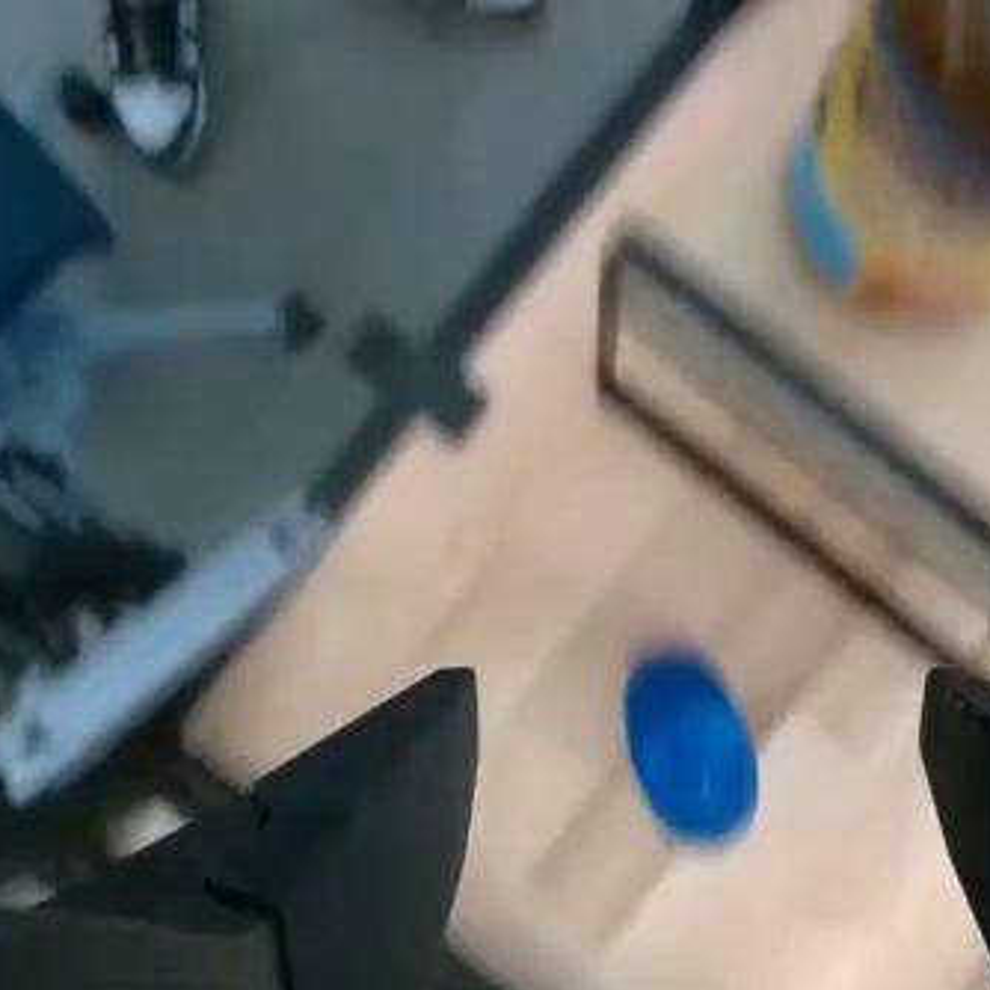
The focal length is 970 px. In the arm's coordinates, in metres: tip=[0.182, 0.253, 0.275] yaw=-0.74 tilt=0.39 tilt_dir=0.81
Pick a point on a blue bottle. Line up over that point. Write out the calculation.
Blue bottle: at (689, 739)
Spot straight below the gripper: (641, 603)
Offset right in the image ≈ 0.013 m
Offset up in the image ≈ -0.040 m
Image right, in the arm's axes = (cos(yaw), sin(yaw)) = (cos(-0.74), sin(-0.74)) = (0.738, -0.674)
Image up, in the arm's axes = (-sin(yaw), cos(yaw)) = (0.674, 0.738)
Move = offset right * image right + offset up * image up = 0.013 * (0.738, -0.674) + (-0.040) * (0.674, 0.738) = (-0.017, -0.038) m
Goal = tip + move = (0.182, 0.253) + (-0.017, -0.038) = (0.165, 0.215) m
Distance to move = sqrt((-0.017)^2 + (-0.038)^2) = 0.042 m
Lined up already (within 0.02 m)? 0.042 >= 0.02, so no
